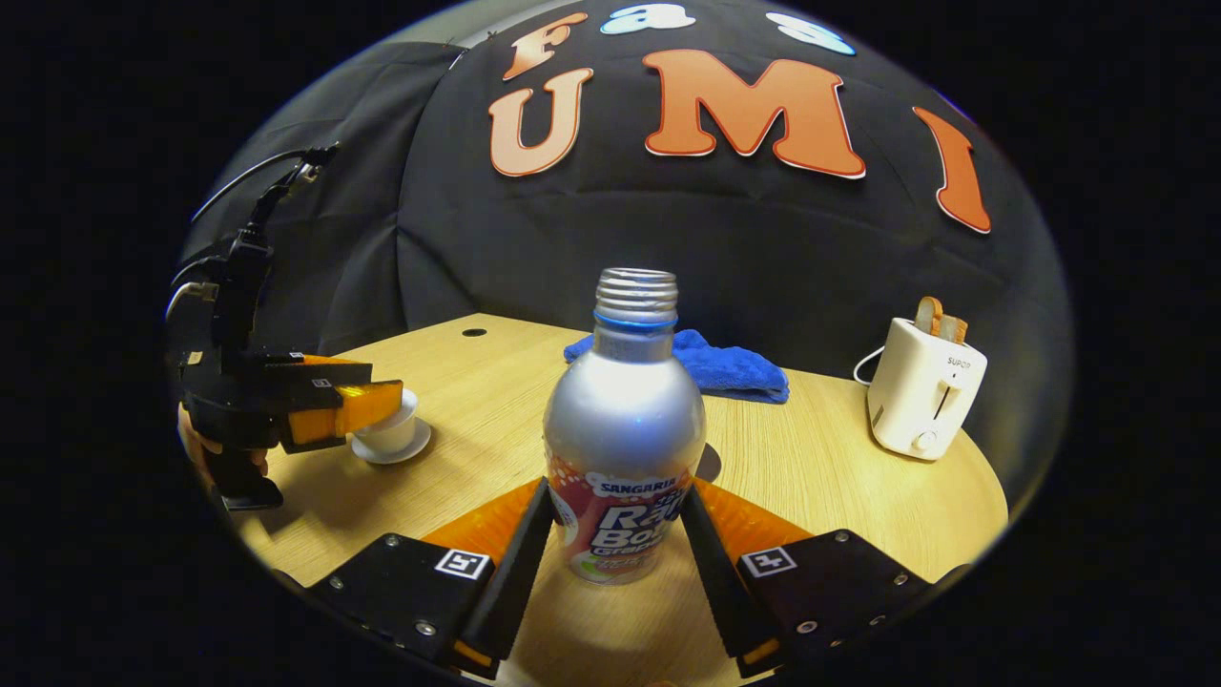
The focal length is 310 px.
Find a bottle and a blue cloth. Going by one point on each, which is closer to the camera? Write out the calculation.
Bottle: at (625, 406), depth ≈ 8.6 cm
Blue cloth: at (731, 373), depth ≈ 36.3 cm
Depths: 8.6 < 36.3
Closer: bottle
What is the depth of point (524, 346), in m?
0.50
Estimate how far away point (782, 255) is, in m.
0.36
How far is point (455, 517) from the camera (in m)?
0.17
